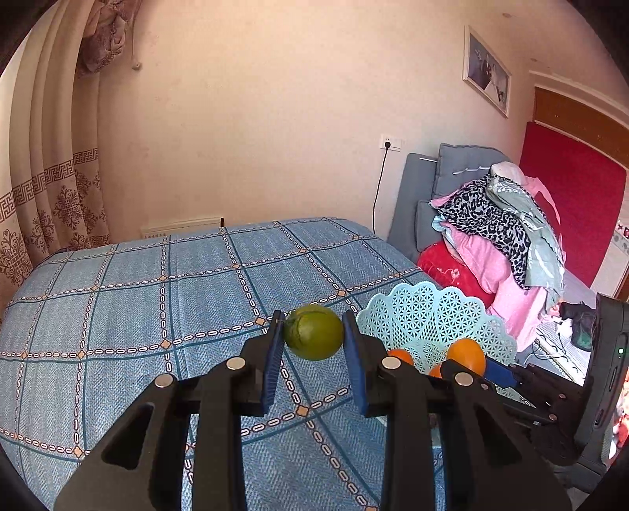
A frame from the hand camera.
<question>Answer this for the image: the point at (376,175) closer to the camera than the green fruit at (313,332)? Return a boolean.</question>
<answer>False</answer>
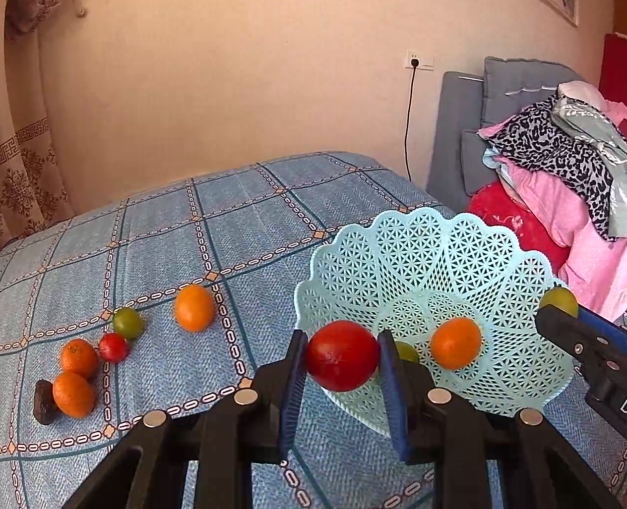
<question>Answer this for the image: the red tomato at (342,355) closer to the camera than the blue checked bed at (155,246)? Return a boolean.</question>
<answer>True</answer>
